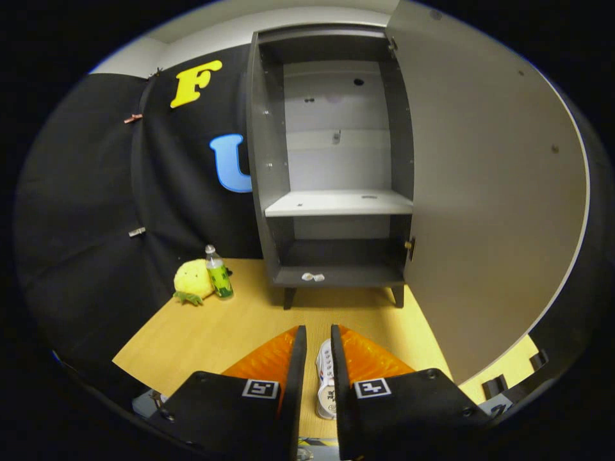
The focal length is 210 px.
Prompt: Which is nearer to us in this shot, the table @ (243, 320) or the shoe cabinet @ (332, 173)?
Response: the table

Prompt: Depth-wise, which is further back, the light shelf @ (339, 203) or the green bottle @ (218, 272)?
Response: the green bottle

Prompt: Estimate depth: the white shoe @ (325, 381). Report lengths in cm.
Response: 25.5 centimetres

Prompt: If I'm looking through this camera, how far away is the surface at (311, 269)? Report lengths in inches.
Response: 19.3 inches

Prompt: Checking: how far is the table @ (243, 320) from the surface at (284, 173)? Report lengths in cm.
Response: 45.4 centimetres

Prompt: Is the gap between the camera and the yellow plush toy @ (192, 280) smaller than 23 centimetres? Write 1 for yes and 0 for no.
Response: 0

